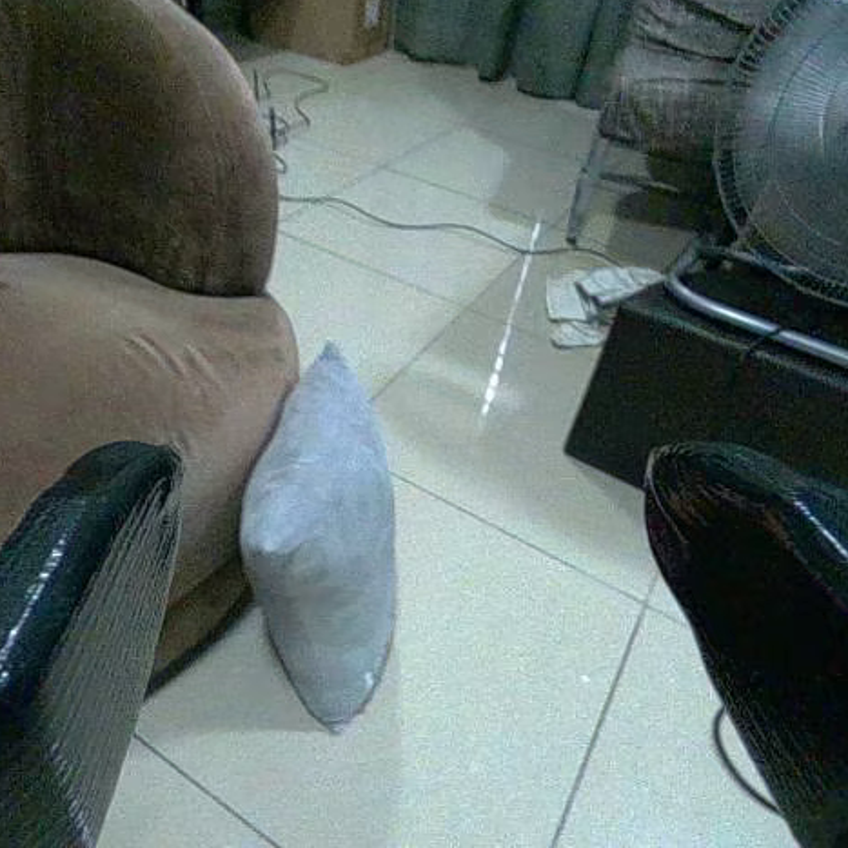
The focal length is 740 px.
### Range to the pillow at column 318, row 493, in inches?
Approximately 27.5 inches.

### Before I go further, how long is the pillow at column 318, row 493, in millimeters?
Approximately 420 millimeters.

